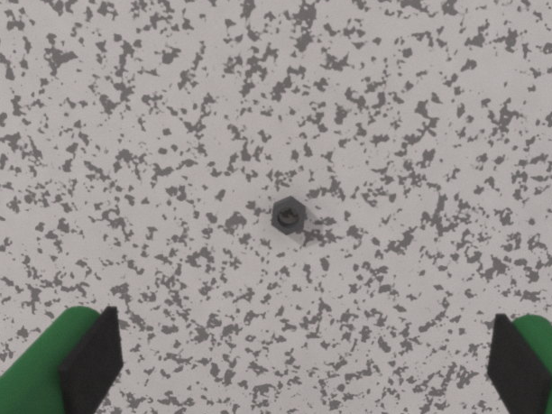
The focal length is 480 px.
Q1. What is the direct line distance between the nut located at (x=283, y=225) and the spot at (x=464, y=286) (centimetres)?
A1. 8.0 centimetres

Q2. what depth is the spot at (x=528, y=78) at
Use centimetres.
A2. 17.6 centimetres

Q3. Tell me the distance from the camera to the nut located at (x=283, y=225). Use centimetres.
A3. 19.1 centimetres

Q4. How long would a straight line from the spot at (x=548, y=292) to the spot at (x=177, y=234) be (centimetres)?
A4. 15.7 centimetres

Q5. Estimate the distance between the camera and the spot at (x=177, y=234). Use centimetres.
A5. 20.0 centimetres

